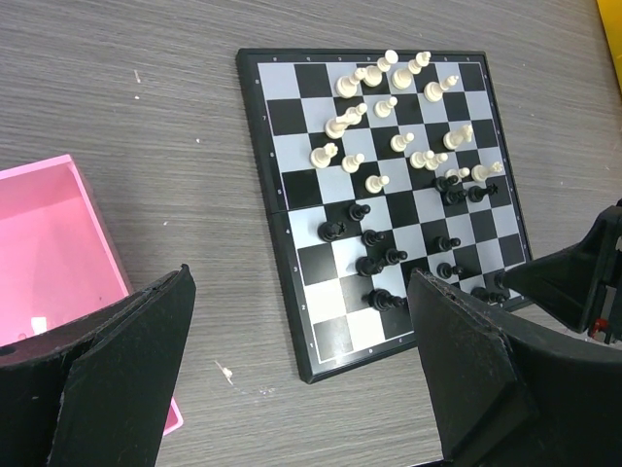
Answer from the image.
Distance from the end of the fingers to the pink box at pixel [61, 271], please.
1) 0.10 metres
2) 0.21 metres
2)
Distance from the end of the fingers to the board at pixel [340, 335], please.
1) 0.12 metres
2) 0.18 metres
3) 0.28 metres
2)
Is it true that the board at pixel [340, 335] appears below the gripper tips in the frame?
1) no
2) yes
2)
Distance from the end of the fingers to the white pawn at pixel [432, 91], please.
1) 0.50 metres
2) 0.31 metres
2)
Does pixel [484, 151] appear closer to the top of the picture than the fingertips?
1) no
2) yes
2)
